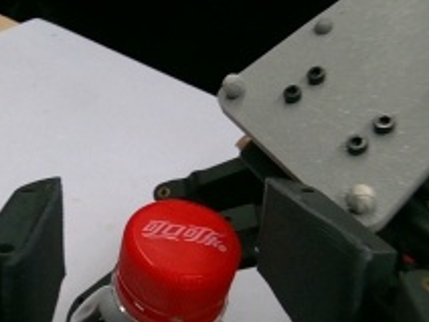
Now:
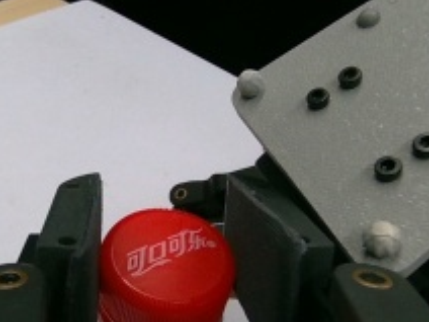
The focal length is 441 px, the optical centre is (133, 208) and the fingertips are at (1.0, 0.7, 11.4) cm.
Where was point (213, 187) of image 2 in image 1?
[194, 183]
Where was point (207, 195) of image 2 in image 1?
[189, 190]
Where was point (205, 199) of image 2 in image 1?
[188, 194]
